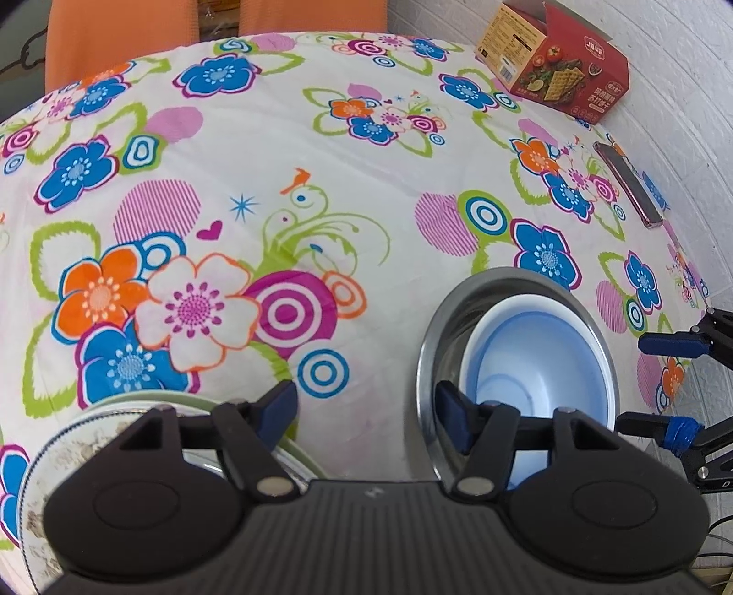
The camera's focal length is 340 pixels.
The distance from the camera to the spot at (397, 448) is 17.3 centimetres.
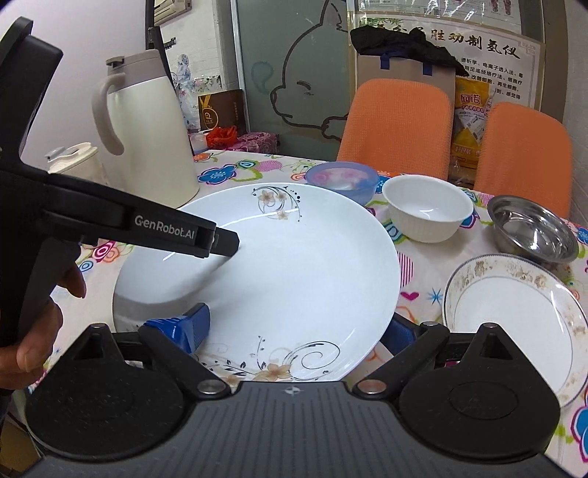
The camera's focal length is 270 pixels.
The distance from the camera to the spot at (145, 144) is 33.7 centimetres.
